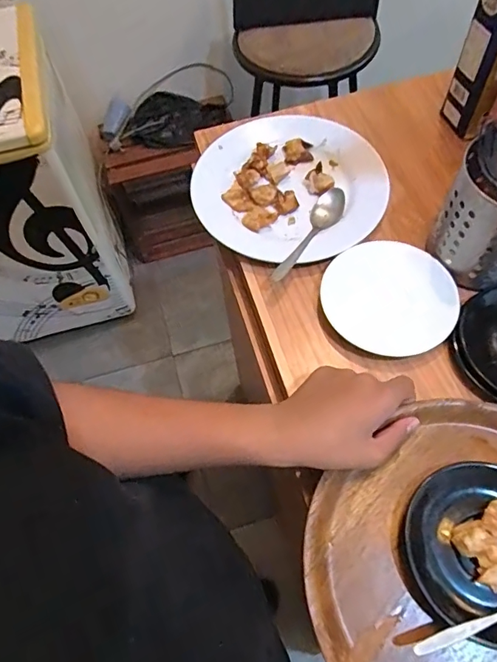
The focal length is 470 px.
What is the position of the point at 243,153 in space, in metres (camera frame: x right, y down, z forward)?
(-0.006, -0.244, 0.643)

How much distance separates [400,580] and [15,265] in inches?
50.96

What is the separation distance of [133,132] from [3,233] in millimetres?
553

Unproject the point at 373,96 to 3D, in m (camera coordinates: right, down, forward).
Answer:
(0.184, -0.345, 0.688)

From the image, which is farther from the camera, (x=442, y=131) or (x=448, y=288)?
(x=442, y=131)

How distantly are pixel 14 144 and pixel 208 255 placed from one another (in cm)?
88.4

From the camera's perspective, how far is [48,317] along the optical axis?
1.567 m

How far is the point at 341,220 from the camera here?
0.579m

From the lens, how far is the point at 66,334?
1.675 meters

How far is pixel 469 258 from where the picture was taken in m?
0.495

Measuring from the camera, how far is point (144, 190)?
6.228ft

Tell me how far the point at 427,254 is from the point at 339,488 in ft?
0.953

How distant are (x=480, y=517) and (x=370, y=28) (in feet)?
3.880

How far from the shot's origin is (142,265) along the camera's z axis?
1.792 metres

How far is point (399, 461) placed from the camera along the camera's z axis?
0.452 metres

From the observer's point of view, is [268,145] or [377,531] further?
[268,145]

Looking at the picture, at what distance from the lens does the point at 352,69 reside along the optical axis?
3.928 feet

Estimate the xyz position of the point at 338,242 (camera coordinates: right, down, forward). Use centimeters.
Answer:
(10.8, -10.7, 56.0)

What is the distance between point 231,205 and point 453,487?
413 mm

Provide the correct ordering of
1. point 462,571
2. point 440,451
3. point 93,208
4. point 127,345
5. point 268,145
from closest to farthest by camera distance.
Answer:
point 462,571
point 440,451
point 268,145
point 93,208
point 127,345

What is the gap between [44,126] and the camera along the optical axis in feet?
3.237

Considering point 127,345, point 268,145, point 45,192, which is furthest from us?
point 127,345

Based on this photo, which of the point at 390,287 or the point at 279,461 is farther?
the point at 390,287
